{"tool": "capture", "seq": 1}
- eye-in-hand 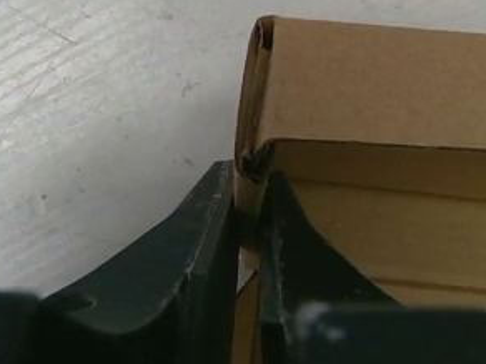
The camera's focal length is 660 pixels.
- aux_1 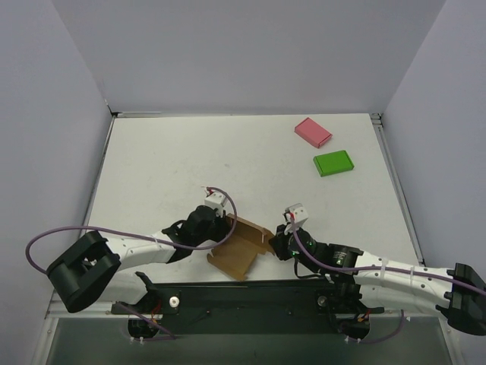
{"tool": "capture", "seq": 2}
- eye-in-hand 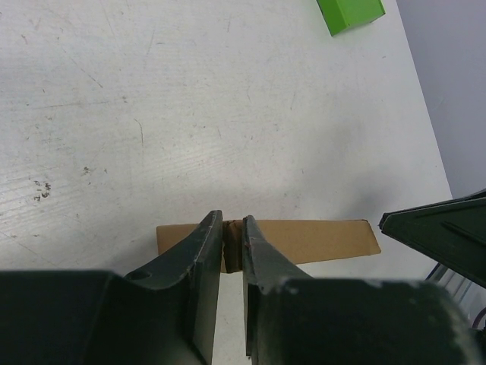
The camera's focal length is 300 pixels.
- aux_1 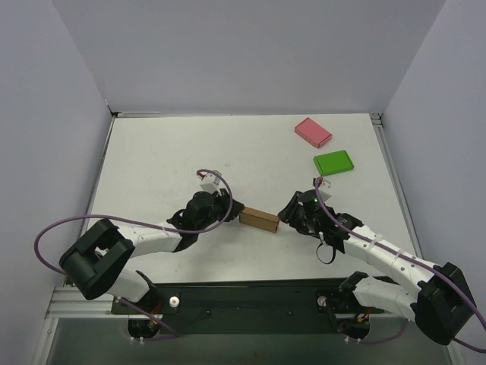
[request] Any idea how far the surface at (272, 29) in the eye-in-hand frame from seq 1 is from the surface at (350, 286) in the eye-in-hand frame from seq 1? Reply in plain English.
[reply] ~4.5 cm
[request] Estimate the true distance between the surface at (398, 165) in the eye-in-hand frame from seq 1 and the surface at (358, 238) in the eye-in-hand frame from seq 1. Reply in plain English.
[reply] Around 2.3 cm.
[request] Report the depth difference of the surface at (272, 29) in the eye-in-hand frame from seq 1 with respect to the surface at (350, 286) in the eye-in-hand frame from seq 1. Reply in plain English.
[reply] Approximately 2.2 cm.
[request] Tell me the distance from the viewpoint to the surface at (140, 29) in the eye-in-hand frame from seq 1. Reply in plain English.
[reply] Roughly 16.7 cm.
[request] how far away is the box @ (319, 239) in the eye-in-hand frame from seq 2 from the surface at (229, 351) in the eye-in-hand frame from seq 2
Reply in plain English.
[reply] roughly 11.9 cm
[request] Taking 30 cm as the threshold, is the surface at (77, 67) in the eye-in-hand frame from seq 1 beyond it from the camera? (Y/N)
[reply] N
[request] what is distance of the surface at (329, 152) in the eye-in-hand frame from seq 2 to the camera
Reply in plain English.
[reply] I'd say 34.7 cm.
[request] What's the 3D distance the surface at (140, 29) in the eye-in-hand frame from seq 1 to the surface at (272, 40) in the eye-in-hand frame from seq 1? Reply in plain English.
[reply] 7.2 cm or so.
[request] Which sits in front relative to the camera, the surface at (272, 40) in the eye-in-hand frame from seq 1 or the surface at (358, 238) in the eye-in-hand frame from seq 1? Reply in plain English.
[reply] The surface at (272, 40) in the eye-in-hand frame from seq 1, I think.
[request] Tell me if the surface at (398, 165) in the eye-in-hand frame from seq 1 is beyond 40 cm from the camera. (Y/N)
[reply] N
